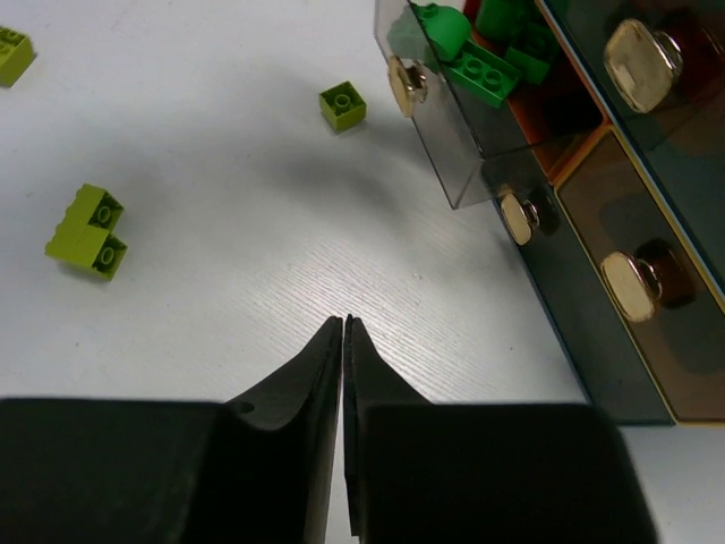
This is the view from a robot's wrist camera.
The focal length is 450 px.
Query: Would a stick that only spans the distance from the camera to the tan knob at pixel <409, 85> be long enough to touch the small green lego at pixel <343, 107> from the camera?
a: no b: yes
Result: a
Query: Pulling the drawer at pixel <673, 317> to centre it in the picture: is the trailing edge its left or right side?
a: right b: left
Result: a
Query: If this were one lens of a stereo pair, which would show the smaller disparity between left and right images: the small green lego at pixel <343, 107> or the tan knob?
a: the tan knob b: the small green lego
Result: b
